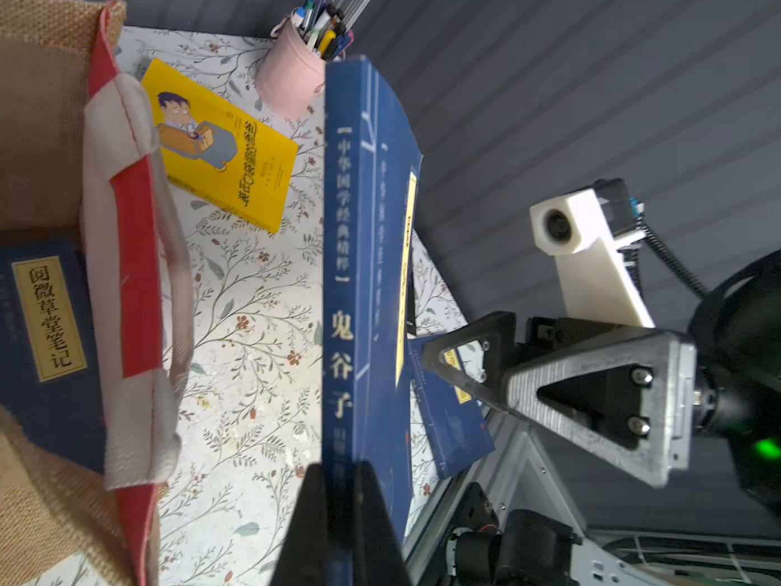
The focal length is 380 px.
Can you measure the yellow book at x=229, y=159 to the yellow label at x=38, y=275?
10.0 in.
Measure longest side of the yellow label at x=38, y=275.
3.6 in.
